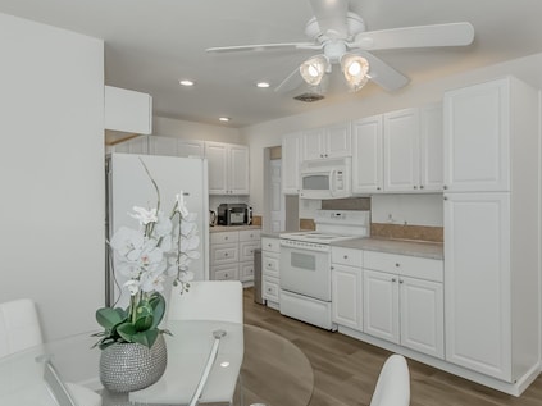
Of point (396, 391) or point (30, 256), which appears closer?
point (396, 391)

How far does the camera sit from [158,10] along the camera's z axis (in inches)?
92.9

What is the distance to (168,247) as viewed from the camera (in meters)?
1.45

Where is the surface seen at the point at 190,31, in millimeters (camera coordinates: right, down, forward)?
(-532, -1154, 2627)

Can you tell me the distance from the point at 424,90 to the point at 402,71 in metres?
0.44

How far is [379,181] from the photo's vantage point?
3697 mm

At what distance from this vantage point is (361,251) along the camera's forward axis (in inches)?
137

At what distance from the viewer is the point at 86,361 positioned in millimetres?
1705

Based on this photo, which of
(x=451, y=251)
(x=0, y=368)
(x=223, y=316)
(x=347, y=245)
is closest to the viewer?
(x=0, y=368)

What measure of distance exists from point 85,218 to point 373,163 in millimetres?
2605

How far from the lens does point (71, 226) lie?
272 centimetres

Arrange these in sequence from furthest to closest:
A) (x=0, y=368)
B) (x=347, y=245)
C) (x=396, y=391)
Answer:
(x=347, y=245) → (x=0, y=368) → (x=396, y=391)

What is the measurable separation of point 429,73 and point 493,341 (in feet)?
7.77

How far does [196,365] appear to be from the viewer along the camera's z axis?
5.69ft

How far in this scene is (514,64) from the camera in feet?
9.81

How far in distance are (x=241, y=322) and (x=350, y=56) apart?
1.63 metres

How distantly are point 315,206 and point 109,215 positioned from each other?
269 centimetres

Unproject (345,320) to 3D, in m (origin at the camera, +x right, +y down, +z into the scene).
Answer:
(0.74, 1.17, 3.61)

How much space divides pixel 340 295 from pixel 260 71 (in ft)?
7.37

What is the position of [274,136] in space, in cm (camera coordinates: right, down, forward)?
(8, -98, 561)

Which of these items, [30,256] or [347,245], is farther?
[347,245]

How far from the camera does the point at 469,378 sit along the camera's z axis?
8.88ft

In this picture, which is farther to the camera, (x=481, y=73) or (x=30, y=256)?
(x=481, y=73)
